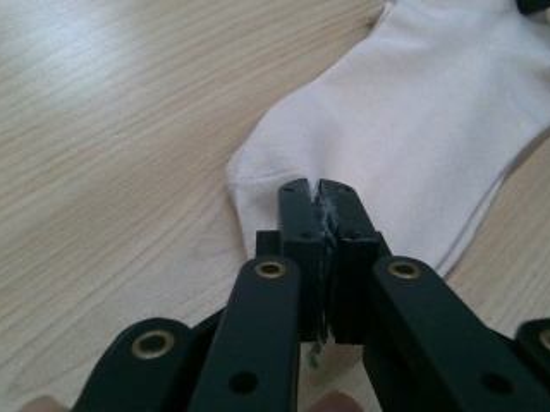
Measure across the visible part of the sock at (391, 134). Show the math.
Actual size ~ 8.5 cm
Endpoints: (320, 76), (485, 211)
Size in pixels = sqrt((485 - 320)**2 + (211 - 76)**2) = 213 px
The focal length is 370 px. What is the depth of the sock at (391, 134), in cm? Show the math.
Depth = focal length * actual size / size in pixels = 370 * 8.5 / 213 = 14.8 cm
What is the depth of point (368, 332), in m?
0.079
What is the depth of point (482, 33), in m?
0.180
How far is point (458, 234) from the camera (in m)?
0.121
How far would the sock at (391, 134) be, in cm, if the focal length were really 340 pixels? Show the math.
Depth = focal length * actual size / size in pixels = 340 * 8.5 / 213 = 13.6 cm
